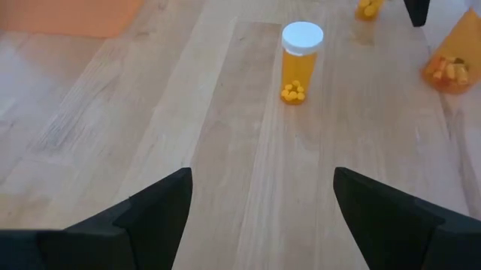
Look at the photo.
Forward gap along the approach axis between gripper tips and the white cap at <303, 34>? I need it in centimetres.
About 7.3 cm
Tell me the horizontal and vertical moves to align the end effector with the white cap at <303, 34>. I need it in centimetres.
Right by 2.9 cm, up by 6.4 cm
